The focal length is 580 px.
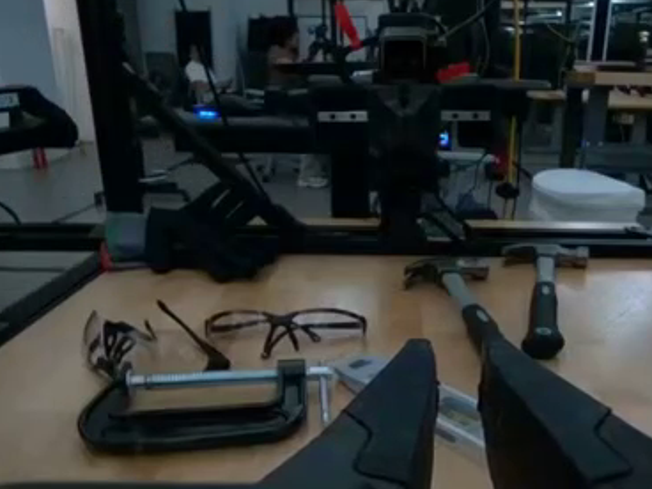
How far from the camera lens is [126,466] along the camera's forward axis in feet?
1.21

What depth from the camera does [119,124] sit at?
0.75m

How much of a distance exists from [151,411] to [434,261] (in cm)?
36.9

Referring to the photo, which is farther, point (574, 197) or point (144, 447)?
point (574, 197)

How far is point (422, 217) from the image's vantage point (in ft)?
2.51

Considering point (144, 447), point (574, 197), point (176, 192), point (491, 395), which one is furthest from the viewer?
point (574, 197)

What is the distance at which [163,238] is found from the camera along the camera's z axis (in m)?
0.73

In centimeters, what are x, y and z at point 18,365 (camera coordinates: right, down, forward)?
(-25.0, 10.0, 50.2)

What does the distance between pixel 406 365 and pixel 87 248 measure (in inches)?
30.68

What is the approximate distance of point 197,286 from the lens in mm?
671

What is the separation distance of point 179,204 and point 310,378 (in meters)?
0.42

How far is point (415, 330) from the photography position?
0.54 meters

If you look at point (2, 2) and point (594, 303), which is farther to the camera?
point (2, 2)

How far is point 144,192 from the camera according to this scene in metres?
0.78

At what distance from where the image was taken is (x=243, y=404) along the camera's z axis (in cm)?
41.1

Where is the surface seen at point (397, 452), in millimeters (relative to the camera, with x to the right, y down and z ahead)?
(8, 24, 64)

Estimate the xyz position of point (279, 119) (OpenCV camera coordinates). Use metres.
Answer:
(-0.088, -0.244, 1.159)

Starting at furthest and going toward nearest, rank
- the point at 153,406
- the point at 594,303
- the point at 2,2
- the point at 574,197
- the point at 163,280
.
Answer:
the point at 2,2 > the point at 574,197 > the point at 163,280 > the point at 594,303 > the point at 153,406

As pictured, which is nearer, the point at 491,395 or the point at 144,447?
the point at 491,395

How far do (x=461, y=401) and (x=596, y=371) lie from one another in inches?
5.20

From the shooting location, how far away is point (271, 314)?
55.3 cm

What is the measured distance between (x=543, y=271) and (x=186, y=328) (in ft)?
1.27

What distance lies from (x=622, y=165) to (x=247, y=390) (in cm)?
245.9
